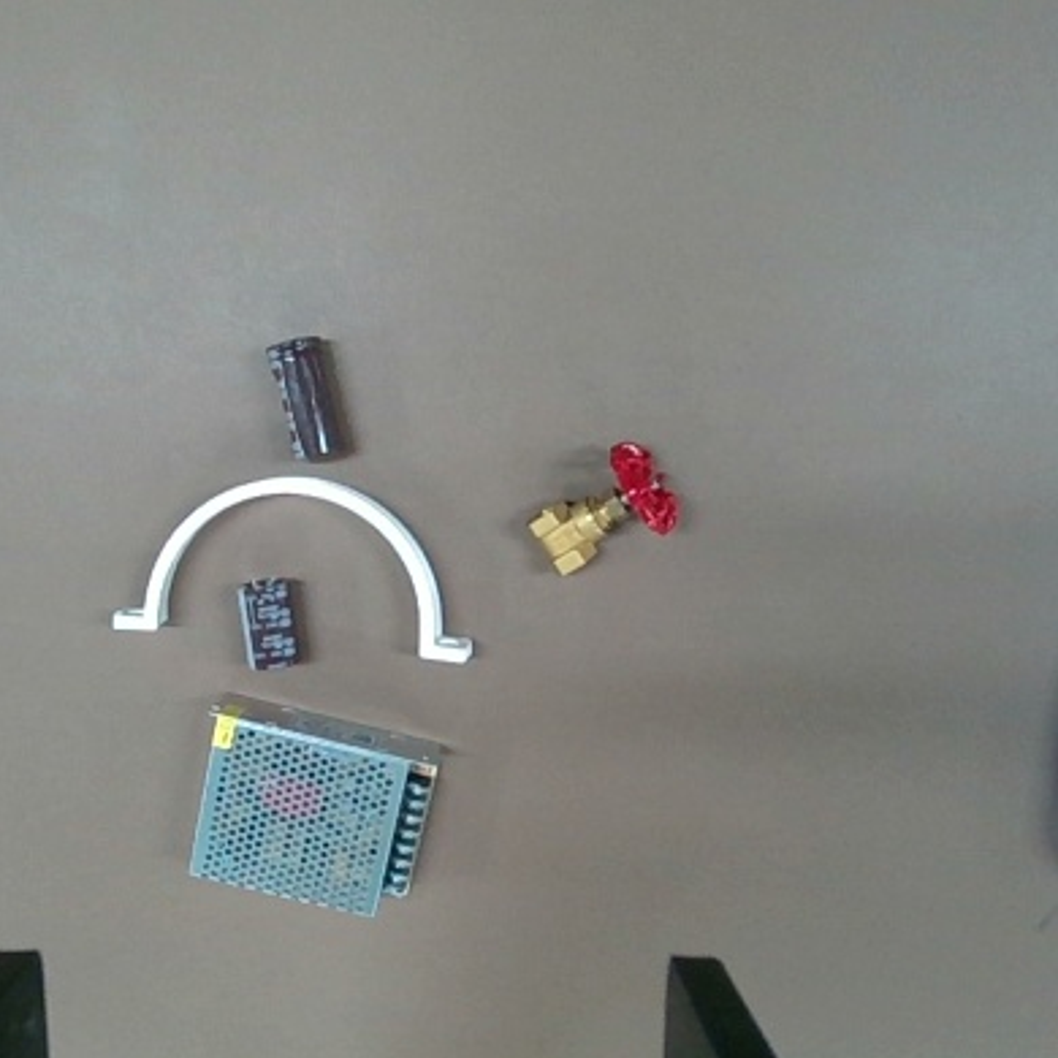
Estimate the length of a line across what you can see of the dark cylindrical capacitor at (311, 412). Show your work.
Actual span: about 6.3 cm
Edge pixels: (294, 341), (324, 460)
Apparent span = sqrt((324 - 294)^2 + (460 - 341)^2) = 123 px
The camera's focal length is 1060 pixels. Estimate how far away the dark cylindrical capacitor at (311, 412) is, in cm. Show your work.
Distance from the camera = focal length * actual span / apparent span = 1060 * 6.3 / 123 = 54.3 cm
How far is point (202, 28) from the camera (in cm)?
53.6
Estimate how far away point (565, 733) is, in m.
0.602
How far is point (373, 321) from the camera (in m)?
0.561
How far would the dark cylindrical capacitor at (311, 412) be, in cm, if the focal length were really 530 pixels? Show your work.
Distance from the camera = focal length * actual span / apparent span = 530 * 6.3 / 123 = 27.1 cm
